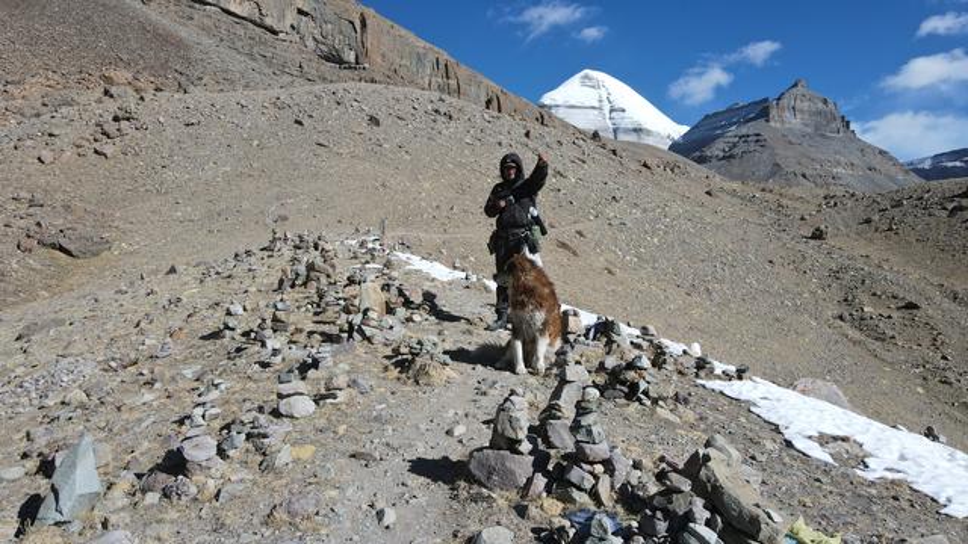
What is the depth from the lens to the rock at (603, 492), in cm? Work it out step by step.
Opposite edges: (600, 474), (606, 507)
Real span parallel to the image plane ≈ 20.8 cm
Apparent span = √((606 - 600)² + (507 - 474)²) = 34 px
Focal length ≈ 660 px
Distance = focal length · real span / apparent span = 660 · 20.8 / 34 = 403.8 cm
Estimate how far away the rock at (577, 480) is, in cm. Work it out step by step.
Opposite edges: (565, 470), (592, 486)
Real span parallel to the image plane ≈ 19.5 cm
Apparent span = √((592 - 565)² + (486 - 470)²) = 31 px
Distance = focal length · real span / apparent span = 660 · 19.5 / 31 = 415.2 cm
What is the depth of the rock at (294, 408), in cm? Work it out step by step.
Opposite edges: (277, 406), (316, 406)
Real span parallel to the image plane ≈ 29.9 cm
Apparent span = 316 - 277 = 39 px
Distance = focal length · real span / apparent span = 660 · 29.9 / 39 = 506.0 cm
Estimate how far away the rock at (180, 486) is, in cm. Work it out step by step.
Opposite edges: (163, 489), (197, 489)
Real span parallel to the image plane ≈ 21.0 cm
Apparent span = 197 - 163 = 34 px
Distance = focal length · real span / apparent span = 660 · 21.0 / 34 = 407.6 cm
